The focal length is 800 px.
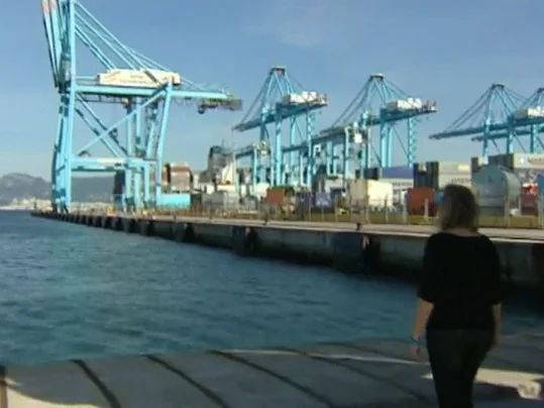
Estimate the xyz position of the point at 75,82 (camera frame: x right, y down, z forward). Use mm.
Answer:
(-18027, -11147, 74056)

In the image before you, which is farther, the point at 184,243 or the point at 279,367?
the point at 184,243

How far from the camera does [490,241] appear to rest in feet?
12.9

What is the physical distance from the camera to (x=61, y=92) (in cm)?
7883

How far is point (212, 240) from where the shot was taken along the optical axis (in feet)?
155

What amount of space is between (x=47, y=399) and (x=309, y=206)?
46727mm

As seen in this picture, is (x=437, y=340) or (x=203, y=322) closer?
(x=437, y=340)

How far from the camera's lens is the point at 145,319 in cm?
1653

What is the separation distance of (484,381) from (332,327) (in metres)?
9.81

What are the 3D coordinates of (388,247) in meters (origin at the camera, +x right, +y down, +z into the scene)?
(3.92, 1.48, 26.95)

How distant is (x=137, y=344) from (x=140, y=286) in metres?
10.4

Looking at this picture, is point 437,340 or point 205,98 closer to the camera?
point 437,340

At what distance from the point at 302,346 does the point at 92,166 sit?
73340mm

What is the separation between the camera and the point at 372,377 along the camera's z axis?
616cm

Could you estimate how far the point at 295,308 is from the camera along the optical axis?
18539 millimetres

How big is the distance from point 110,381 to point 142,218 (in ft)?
202

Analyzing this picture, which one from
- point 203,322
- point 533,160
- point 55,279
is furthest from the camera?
point 533,160

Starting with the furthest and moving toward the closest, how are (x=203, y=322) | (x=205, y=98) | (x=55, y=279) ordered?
1. (x=205, y=98)
2. (x=55, y=279)
3. (x=203, y=322)

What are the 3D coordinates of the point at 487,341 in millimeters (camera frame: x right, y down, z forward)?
(1061, 677, 3905)

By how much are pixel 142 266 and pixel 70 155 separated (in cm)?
4854

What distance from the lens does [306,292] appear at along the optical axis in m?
22.1

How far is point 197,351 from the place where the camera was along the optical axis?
24.4 ft

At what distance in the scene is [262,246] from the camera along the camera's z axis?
3847 centimetres
